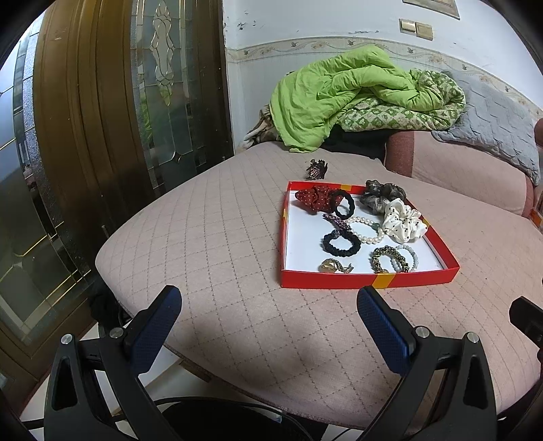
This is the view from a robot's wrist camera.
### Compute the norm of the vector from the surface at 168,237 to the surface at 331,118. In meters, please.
0.717

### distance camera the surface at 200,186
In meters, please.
0.523

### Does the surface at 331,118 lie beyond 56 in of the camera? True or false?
False

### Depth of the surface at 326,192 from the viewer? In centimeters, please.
40.1

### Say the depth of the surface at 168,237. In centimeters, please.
33.9

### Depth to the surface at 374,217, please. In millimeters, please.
364

